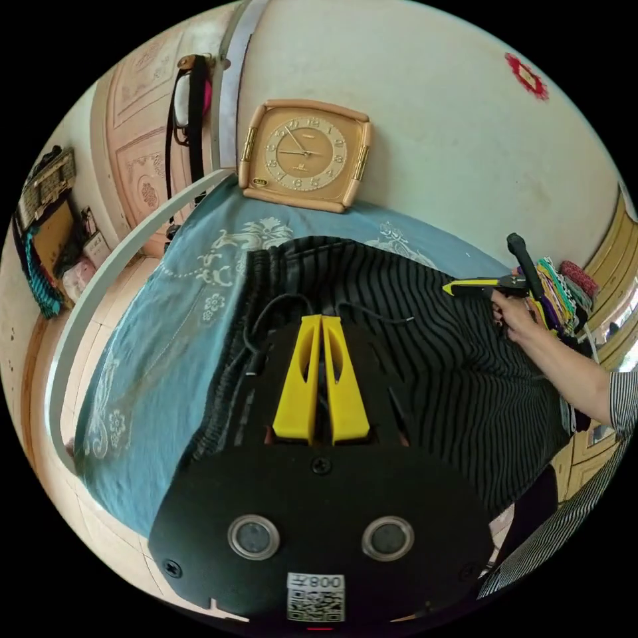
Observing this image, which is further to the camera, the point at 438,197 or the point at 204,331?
the point at 438,197

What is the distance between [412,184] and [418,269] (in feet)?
1.852

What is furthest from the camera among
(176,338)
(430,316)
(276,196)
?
(276,196)

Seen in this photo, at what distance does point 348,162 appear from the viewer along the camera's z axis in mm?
559

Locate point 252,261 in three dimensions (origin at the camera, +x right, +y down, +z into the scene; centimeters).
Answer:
(-12.7, -11.7, 32.1)

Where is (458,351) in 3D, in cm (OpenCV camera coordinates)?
(31.4, 6.0, 35.6)

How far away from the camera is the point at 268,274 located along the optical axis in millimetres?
328

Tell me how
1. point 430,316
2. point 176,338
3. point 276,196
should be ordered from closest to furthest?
point 176,338 < point 430,316 < point 276,196

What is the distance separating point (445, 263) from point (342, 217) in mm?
459

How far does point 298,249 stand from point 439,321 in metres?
0.377

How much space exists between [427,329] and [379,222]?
0.540m

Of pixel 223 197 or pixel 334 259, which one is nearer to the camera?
pixel 334 259

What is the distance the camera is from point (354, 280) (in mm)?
416

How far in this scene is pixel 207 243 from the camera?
1.475ft

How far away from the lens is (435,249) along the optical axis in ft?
2.255

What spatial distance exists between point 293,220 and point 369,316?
0.440 metres

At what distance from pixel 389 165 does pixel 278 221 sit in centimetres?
59.0

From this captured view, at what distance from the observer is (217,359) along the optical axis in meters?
0.303

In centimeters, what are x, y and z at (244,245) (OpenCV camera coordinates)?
(-21.4, -22.1, 47.1)

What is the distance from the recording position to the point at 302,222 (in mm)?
582

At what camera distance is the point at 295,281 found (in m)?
0.346

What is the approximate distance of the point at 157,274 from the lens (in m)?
0.367

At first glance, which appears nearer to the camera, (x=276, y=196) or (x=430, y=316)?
(x=430, y=316)
